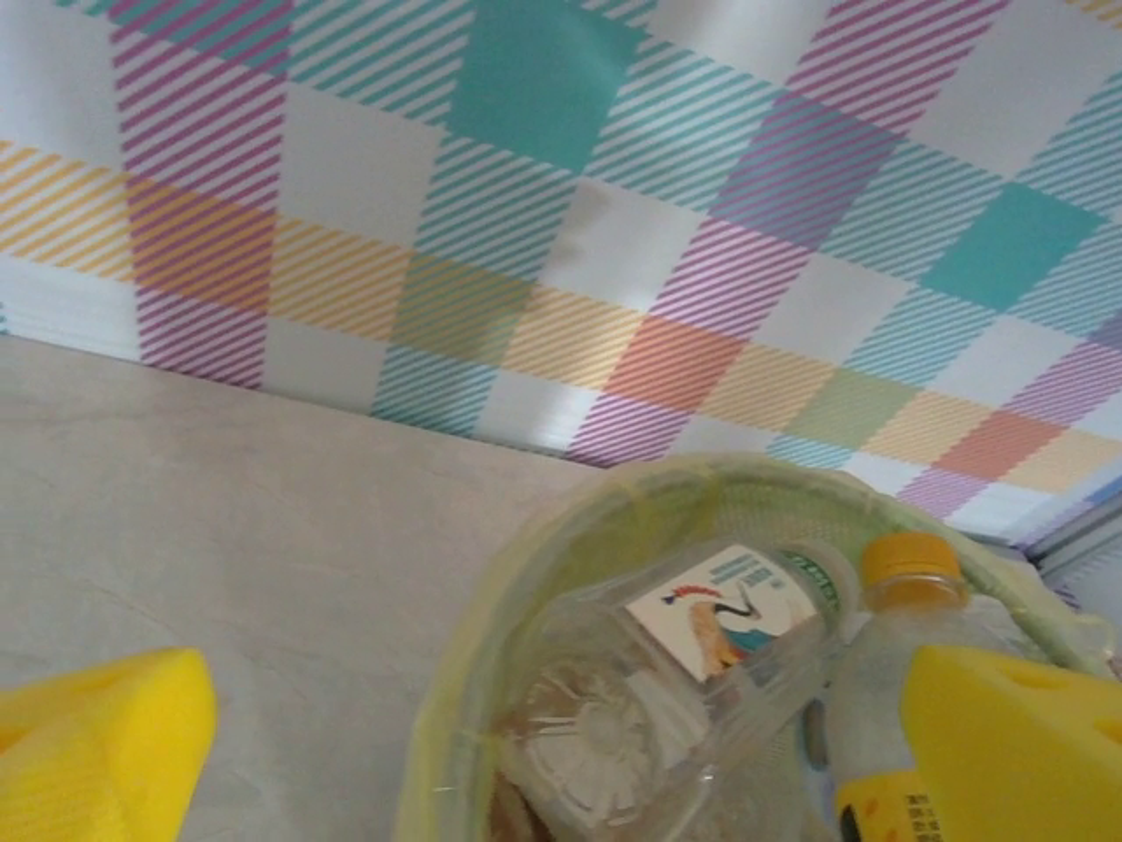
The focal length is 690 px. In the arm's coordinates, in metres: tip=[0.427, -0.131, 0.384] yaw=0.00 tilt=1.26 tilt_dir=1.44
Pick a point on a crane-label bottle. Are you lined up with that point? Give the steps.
Crane-label bottle: pixel (719, 614)
Where the gripper would land if lowered vertically: (418, 832)
Error right in the image ≈ 0.071 m
Error up in the image ≈ 0.054 m
Image right, in the arm's axes = (cos(yaw), sin(yaw)) = (cos(0.00), sin(0.00)) = (1.000, 0.000)
Image up, in the arm's axes = (-sin(yaw), cos(yaw)) = (0.000, 1.000)
Move = error right × image right + error up × image up = 0.071 × (1.000, 0.000) + 0.054 × (0.000, 1.000) = (0.071, 0.054) m
Goal = tip + move = (0.427, -0.131) + (0.071, 0.054) = (0.498, -0.077) m
Length of the move = √(0.071² + 0.054²) = 0.089 m
Lined up (within 0.02 m)? 0.089 ≥ 0.02, so no
